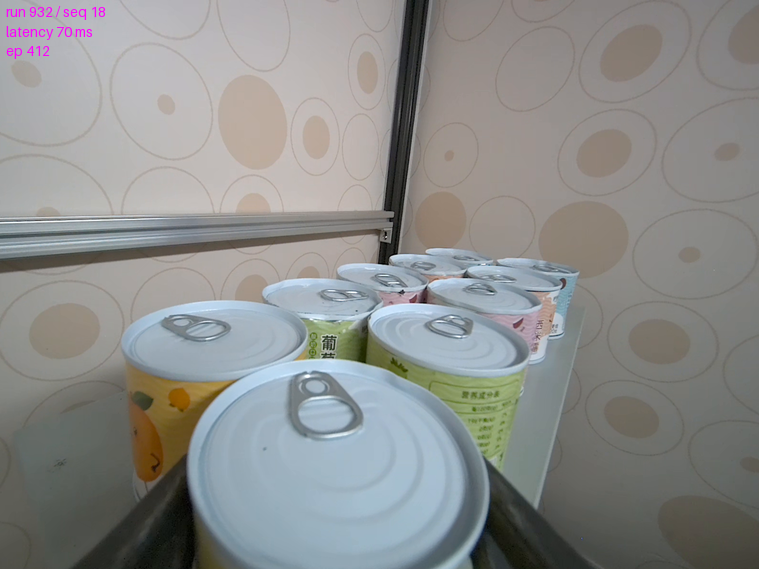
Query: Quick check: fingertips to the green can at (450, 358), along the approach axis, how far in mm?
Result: 49
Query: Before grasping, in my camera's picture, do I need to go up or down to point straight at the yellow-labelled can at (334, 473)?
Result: up
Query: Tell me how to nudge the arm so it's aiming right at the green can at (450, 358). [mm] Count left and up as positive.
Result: [-52, +0]
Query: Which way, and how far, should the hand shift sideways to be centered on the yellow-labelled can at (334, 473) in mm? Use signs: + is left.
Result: -1
